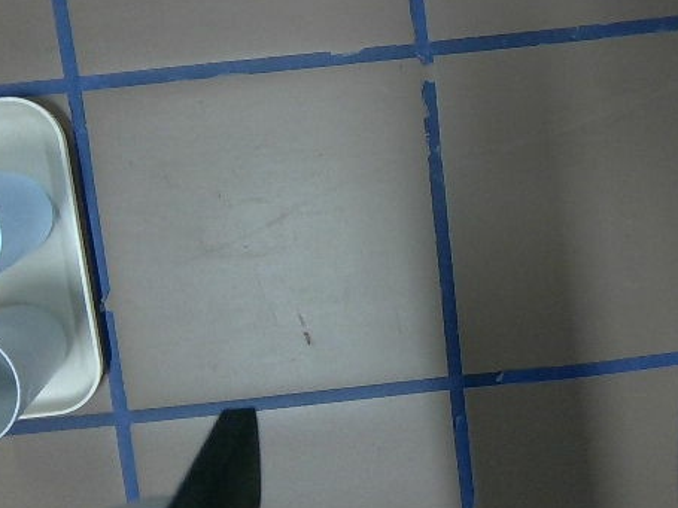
* **L/R of the IKEA cup at <2, 347> w.r.t. gripper:** left
